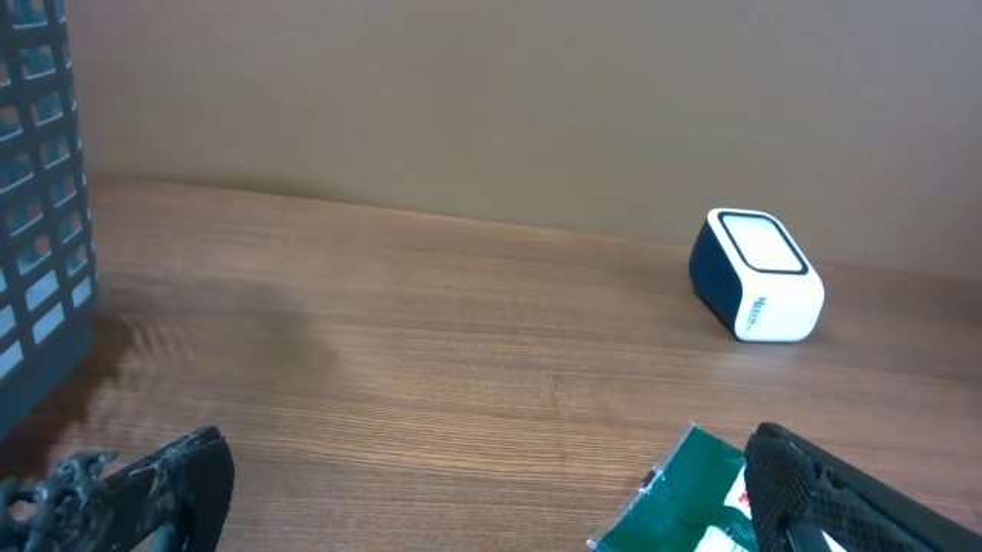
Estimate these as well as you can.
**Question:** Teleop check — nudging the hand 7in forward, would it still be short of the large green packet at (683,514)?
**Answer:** No.

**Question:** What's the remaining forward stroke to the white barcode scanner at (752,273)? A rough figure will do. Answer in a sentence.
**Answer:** To be level with the white barcode scanner at (752,273), the gripper must still advance 0.33m.

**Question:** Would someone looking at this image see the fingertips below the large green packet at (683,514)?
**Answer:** No.

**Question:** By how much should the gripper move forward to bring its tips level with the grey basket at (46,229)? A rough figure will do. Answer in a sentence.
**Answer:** The grey basket at (46,229) lies ahead of the gripper tips, along the gripper axis, by 0.18m.

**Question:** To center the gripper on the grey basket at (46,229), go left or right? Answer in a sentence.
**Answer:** From the hand's current position, the grey basket at (46,229) is to the left.

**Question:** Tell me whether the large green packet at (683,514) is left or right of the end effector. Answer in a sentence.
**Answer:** For alignment with the large green packet at (683,514), the direction of travel is right.

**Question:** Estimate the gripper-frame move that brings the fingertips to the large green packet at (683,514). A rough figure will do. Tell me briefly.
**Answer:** Go 0.11m right, 0.18m down and 0.13m forward.

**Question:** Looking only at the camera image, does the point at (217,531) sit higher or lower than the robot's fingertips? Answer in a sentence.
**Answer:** The point at (217,531) is lower in the camera image.

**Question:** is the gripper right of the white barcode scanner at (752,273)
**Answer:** No.

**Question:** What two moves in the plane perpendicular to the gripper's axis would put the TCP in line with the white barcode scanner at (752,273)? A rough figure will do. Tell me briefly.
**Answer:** Move the gripper 0.24m right and 0.12m down.

